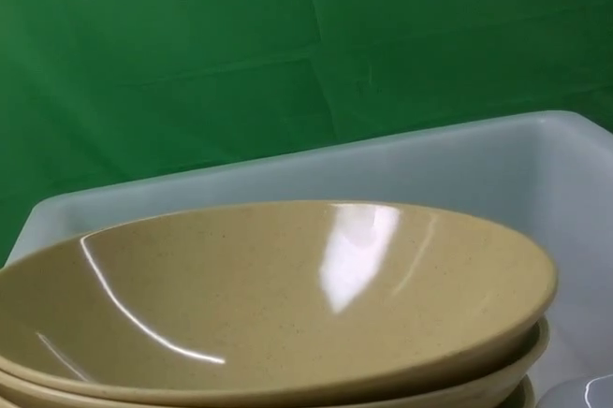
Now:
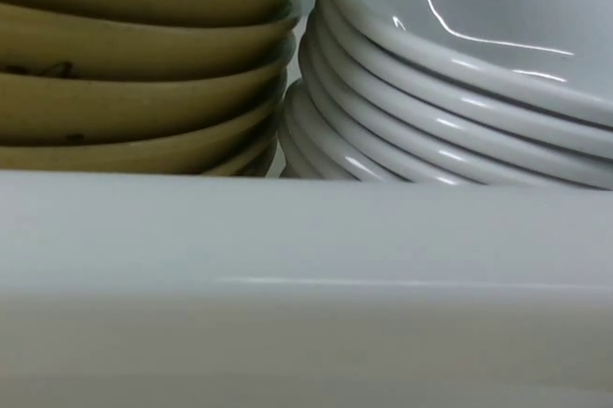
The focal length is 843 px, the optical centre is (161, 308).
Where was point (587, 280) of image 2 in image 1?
out of view
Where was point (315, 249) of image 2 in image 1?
out of view
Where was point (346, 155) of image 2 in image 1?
out of view
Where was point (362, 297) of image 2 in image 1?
out of view
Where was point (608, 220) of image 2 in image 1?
out of view
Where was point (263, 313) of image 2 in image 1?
out of view
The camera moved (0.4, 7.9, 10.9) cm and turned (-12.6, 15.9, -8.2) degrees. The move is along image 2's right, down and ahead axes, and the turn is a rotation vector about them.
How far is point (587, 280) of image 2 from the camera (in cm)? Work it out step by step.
Same point in image 1: out of view, so can't triangulate
Depth by eye ≈ 16.7 cm
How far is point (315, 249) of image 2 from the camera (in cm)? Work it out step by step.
Same point in image 1: out of view, so can't triangulate
Depth by eye ≈ 16.6 cm
